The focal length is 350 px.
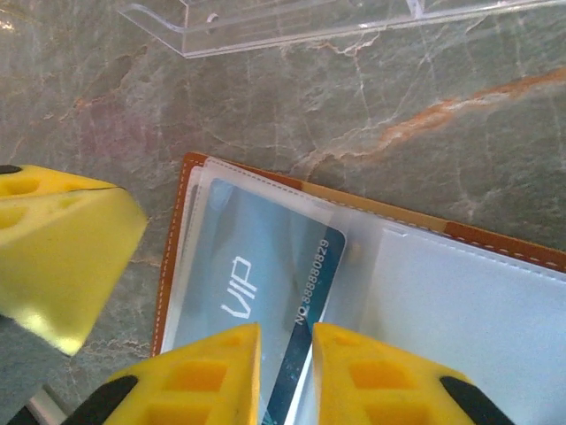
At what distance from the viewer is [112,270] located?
0.091 meters

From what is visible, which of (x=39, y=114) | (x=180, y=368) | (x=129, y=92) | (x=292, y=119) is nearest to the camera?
(x=180, y=368)

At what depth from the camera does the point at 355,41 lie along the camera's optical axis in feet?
0.339

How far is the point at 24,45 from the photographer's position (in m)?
0.252

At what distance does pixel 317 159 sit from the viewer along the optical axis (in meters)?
0.111

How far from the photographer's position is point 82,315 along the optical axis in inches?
3.32

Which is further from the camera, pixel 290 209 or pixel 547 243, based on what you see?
pixel 290 209

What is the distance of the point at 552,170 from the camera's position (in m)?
0.077

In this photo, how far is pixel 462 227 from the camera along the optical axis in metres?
0.086

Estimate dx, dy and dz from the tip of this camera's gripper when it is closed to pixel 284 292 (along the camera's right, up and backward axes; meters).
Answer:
(-0.001, 0.009, -0.015)

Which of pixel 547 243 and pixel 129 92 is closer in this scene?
pixel 547 243

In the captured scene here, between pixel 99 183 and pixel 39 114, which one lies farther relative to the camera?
pixel 39 114

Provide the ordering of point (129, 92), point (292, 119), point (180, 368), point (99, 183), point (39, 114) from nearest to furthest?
1. point (180, 368)
2. point (99, 183)
3. point (292, 119)
4. point (129, 92)
5. point (39, 114)

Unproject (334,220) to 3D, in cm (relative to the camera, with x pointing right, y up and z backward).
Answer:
(1.4, -0.3, -9.9)

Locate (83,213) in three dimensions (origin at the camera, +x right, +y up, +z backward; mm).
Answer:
(-49, -1, -83)

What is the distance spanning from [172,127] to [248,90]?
0.147 ft

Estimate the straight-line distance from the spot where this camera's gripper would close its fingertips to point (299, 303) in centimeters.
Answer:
1.4

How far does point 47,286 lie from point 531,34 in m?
0.124

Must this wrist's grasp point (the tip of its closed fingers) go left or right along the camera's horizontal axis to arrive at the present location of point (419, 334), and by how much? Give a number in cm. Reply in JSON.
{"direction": "right", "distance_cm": 3.3}

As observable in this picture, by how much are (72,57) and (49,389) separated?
213 millimetres

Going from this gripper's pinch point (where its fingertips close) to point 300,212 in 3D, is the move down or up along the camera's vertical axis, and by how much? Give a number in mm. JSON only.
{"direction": "up", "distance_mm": 34}

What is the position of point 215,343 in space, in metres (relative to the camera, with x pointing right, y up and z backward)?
(-0.016, -0.030, -0.078)

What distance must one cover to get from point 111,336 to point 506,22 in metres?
0.210

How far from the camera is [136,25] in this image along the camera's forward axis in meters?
0.169

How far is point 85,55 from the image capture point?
0.199 meters

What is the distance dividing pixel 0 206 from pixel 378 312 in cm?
9.8
